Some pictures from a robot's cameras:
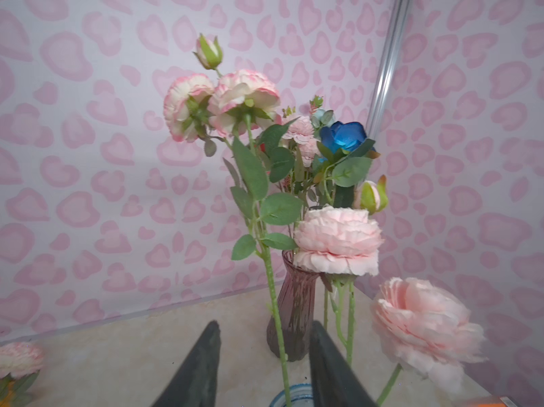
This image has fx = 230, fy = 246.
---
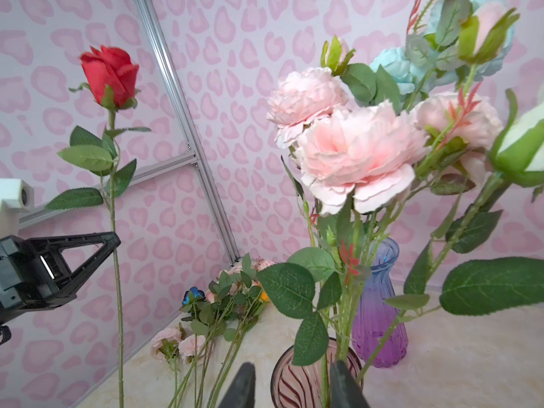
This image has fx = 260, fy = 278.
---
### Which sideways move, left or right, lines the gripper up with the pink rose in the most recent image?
right

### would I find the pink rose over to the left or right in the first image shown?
right

